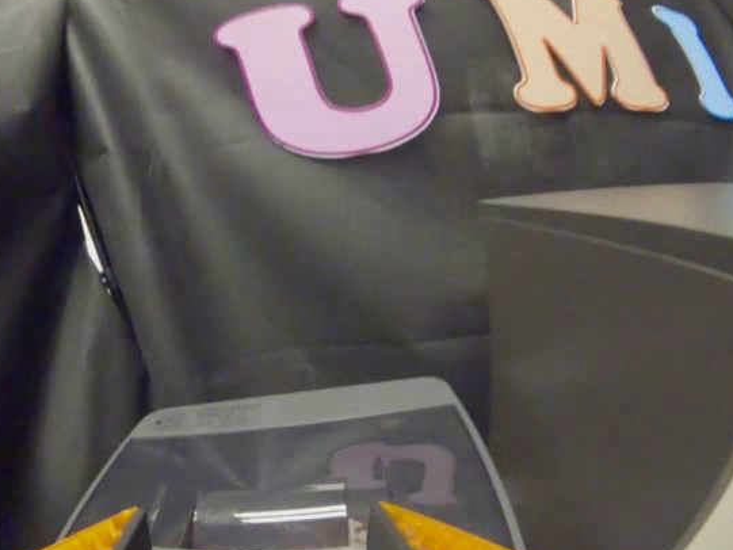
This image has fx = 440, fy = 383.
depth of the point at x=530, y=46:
20.0 inches
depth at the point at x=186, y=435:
17.4 inches
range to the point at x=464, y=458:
14.3 inches
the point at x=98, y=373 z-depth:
18.3 inches
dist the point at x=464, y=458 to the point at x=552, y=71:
22.1 inches
